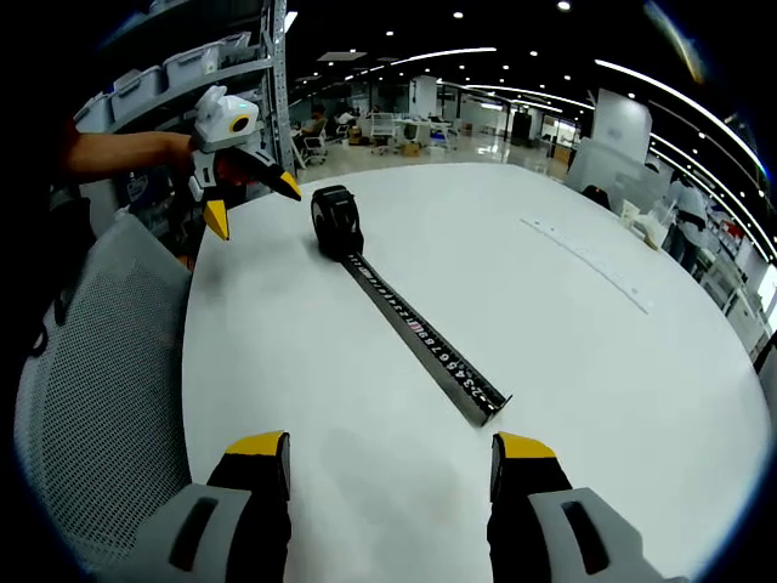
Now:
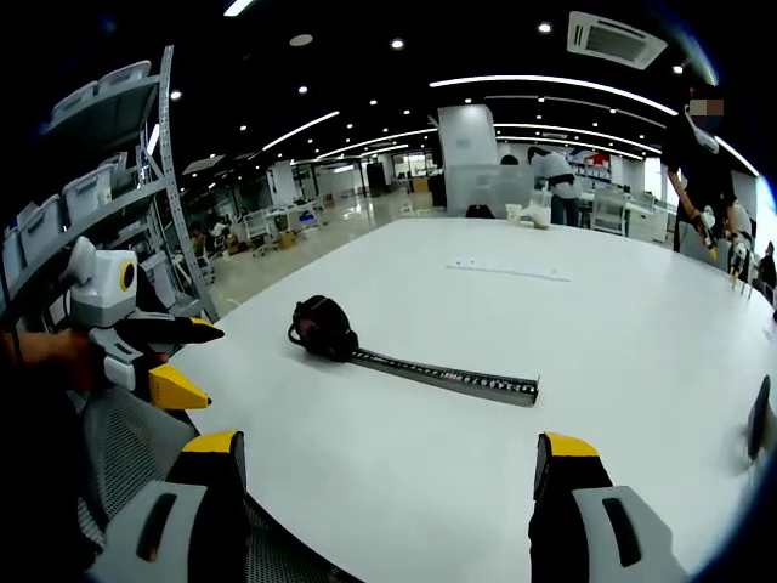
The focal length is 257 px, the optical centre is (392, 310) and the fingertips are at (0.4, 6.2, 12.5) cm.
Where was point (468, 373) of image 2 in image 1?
[436, 335]
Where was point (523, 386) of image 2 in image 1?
[484, 395]
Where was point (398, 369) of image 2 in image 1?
[376, 292]
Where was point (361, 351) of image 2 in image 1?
[358, 257]
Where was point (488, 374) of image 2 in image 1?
[457, 351]
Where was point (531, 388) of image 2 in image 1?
[491, 404]
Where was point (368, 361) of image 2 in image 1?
[356, 269]
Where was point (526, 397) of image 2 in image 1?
[478, 411]
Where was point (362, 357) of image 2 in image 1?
[354, 263]
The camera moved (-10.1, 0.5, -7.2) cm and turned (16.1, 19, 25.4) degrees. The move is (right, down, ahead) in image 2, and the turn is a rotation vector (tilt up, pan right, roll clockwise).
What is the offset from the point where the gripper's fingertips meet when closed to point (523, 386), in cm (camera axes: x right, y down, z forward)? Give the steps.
Same point in image 1: (484, 395)
Lens distortion: too large to triangulate
Depth by eye ≈ 24.5 cm
Right of the camera ≈ 14.2 cm
Down from the camera ≈ 8.3 cm
From the fingertips = (right, down, depth) - fingertips = (14.2, 8.3, 24.5) - (0.4, 6.2, 12.5) = (13.8, 2.1, 12.0) cm
Would closing now pinch that exact spot? no
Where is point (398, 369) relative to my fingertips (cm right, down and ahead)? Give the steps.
Same point in image 1: (376, 292)
Lens distortion: small
With the camera's turn undone = (376, 292) rotated by (-16.1, -19, -25.4) degrees = (296, 395)
Disparity in x = 296 - 398 = -102 px
Pixels from centre = 296 - 392 = -96 px
Depth = (focal length * move right - pixels from centre * move ahead) / disparity = (257 * (-10.1) - (-96) * (-7.2)) / (-102) = (-2595.7 - 691.2) / (-102) = -3286.9 / (-102) = 32.2 cm
Right of the camera ≈ 0.8 cm
Down from the camera ≈ 7.6 cm
From the fingertips = (right, down, depth) - fingertips = (0.8, 7.6, 32.2) - (0.4, 6.2, 12.5) = (0.4, 1.4, 19.7) cm
Would closing now pinch that exact spot? no
